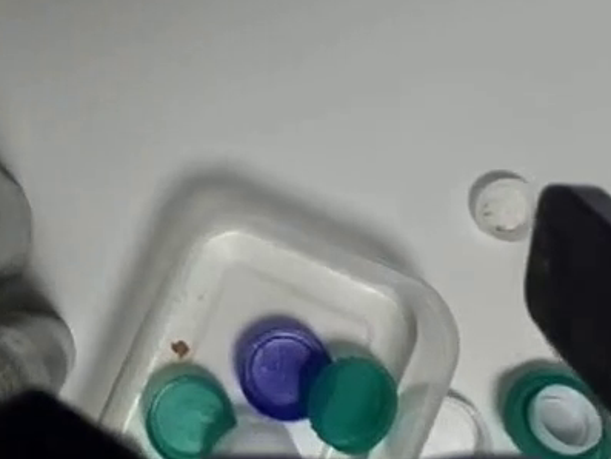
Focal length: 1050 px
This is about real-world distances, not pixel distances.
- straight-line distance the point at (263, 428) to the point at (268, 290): 0.060 m.
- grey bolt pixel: Not visible.
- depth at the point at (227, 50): 0.487 m.
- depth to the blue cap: 0.479 m.
